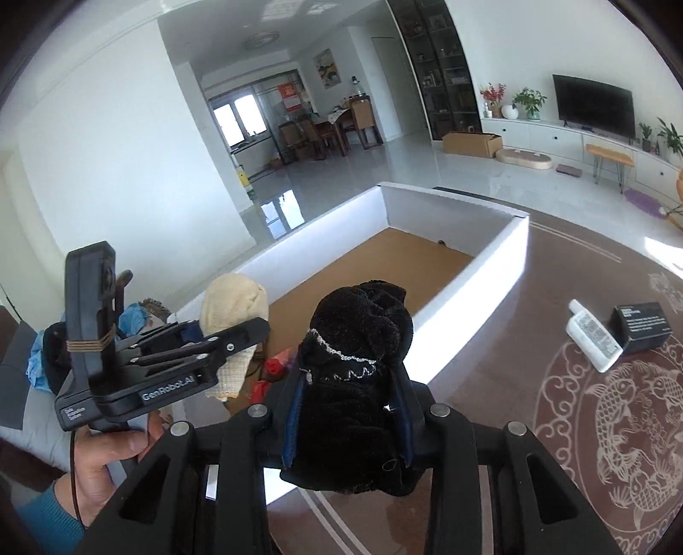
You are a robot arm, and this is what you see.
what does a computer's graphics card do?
it handles the work of drawing images and video for the screen.

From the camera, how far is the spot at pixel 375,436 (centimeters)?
9 cm

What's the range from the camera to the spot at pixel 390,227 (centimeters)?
55 cm

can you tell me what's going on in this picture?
a gripper is holding something black and fuzzy near an open box on a table, with a bright living room and dining area behind it.

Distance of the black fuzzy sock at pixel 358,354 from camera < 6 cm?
nope

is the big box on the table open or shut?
open at the top

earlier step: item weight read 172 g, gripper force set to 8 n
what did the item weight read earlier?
172 g

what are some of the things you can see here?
gripper, black fuzzy item, box, tv, plants, table

